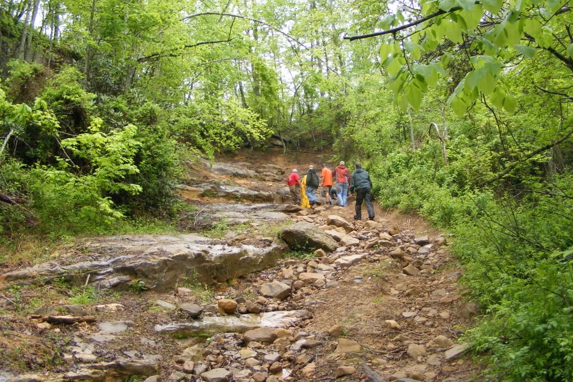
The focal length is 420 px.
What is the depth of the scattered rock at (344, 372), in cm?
489.5
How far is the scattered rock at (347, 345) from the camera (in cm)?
553.1
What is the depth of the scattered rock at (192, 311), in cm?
683.6
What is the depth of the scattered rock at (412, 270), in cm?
821.1
